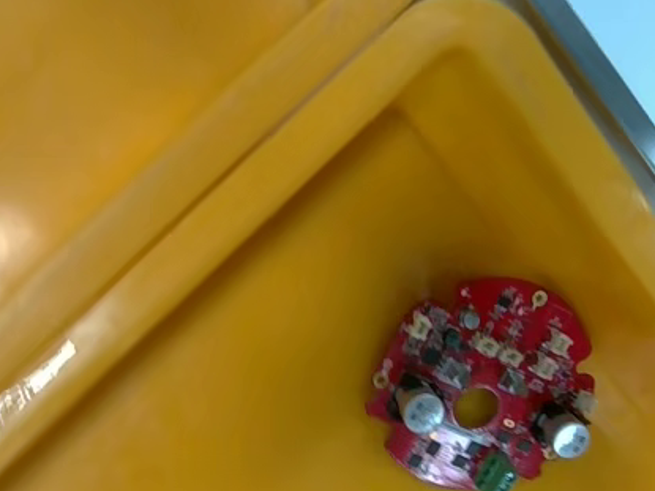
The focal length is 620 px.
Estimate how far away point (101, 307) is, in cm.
15.9
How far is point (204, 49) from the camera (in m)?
0.21
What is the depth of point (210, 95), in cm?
21.7
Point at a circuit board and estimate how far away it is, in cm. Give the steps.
Position in the image: (531, 349)
Edge pixels: (435, 484), (539, 287)
Apparent size = √((539 − 435)² + (484 − 287)²) = 223 px
Real size ≈ 9.0 cm
Depth = focal length × real size ÷ apparent size = 620 × 9.0 ÷ 223 = 25.0 cm
